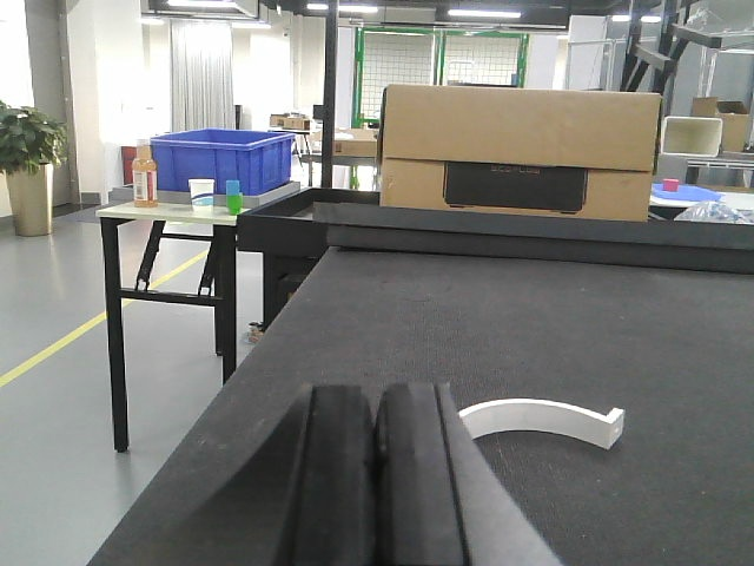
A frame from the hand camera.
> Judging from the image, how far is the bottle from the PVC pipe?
Approximately 1.58 m
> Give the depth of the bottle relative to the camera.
Approximately 1.78 m
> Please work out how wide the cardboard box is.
Approximately 0.22 m
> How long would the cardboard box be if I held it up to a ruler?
Approximately 0.50 m
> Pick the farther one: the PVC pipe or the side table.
The side table
